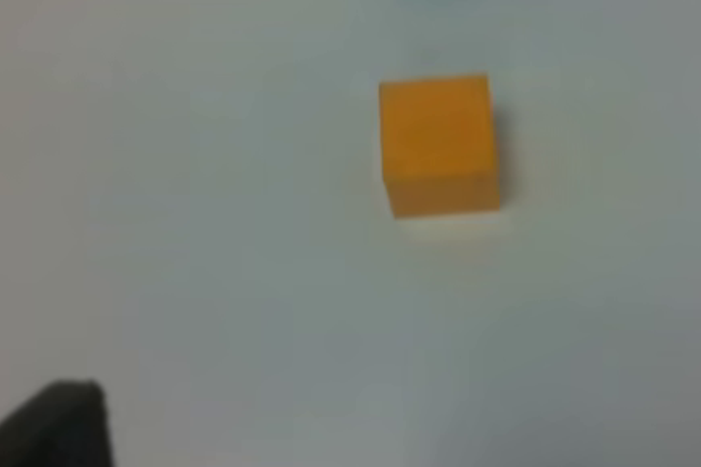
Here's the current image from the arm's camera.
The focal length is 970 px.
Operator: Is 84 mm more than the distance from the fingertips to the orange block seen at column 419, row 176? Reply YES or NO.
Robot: NO
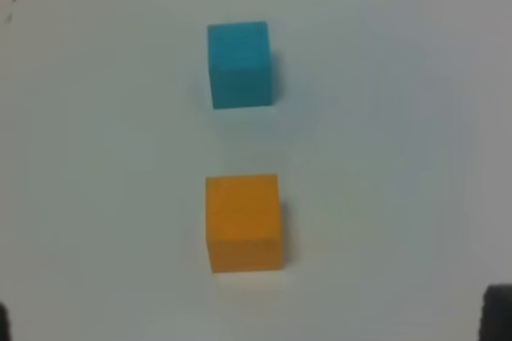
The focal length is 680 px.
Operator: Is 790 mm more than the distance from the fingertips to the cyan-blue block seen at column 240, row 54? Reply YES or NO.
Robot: YES
